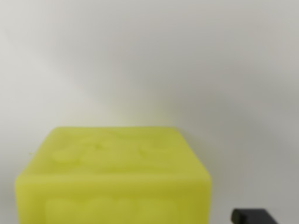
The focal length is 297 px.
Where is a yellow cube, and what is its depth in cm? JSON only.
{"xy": [113, 203], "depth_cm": 8.8}
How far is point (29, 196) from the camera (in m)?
0.09
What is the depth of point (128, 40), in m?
0.12
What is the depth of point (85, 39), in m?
0.12
